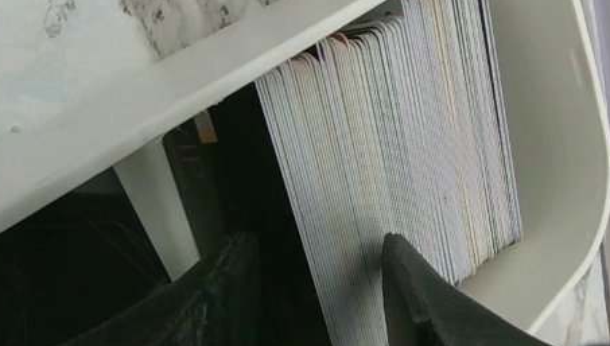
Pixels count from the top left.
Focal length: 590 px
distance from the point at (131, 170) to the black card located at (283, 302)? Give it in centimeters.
~5.7 cm
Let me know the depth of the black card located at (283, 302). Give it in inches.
~6.1 in
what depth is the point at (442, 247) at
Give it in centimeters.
~16.4 cm
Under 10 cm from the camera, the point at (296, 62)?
No
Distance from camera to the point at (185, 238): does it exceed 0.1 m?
Yes
